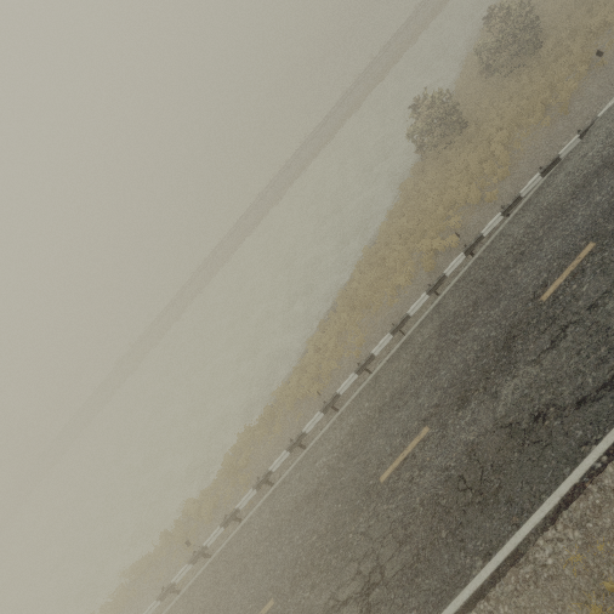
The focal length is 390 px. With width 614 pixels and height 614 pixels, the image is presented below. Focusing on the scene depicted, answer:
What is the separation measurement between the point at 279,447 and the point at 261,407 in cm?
384

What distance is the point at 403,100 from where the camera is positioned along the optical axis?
30.2 meters

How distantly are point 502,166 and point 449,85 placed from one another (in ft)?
41.9

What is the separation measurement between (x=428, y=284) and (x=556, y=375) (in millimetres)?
5671

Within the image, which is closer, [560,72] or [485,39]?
[560,72]

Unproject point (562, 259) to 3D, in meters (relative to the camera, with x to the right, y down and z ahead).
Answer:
(7.86, -1.48, 11.32)

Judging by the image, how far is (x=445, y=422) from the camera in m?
11.5

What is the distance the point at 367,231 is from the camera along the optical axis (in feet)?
74.8

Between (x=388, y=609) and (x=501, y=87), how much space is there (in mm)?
23286

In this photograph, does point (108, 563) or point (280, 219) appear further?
point (280, 219)

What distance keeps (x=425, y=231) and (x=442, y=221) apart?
132 centimetres

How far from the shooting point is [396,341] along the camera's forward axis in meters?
15.3

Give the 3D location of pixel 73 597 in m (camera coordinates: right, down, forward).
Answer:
(-14.05, 17.54, 25.55)

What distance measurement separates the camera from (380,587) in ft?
34.4

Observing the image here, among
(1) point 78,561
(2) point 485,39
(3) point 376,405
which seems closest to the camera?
(3) point 376,405

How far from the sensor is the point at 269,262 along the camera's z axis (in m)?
32.7

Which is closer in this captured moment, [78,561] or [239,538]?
[239,538]

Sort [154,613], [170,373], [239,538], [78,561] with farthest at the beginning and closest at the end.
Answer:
[170,373] > [78,561] > [154,613] > [239,538]
